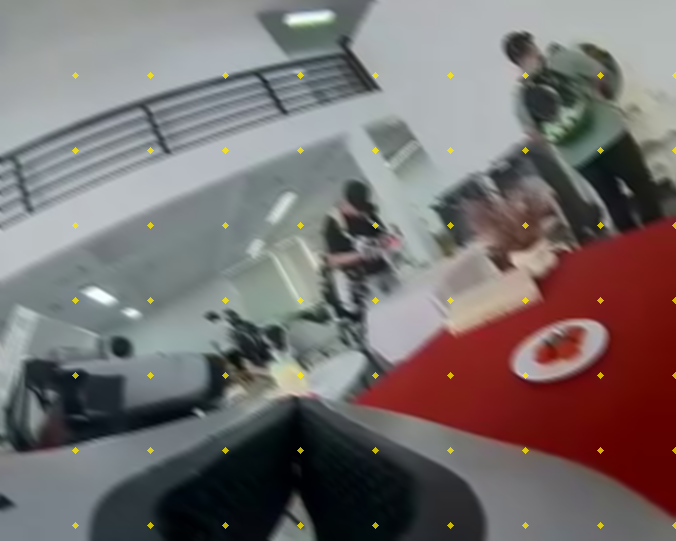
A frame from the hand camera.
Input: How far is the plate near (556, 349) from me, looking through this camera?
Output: 44 centimetres
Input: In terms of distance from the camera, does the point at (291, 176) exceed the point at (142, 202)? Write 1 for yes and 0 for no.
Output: 1
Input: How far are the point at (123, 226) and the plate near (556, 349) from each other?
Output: 345 centimetres
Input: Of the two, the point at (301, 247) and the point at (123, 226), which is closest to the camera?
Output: the point at (123, 226)
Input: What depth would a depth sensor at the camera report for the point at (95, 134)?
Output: 270 centimetres
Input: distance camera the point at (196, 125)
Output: 321 centimetres
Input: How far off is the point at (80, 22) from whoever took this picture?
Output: 264 centimetres
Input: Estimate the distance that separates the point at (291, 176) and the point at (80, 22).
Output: 349 centimetres
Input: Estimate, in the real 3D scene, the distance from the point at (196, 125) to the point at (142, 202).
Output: 111 centimetres
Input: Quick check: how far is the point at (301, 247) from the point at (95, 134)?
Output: 375 centimetres
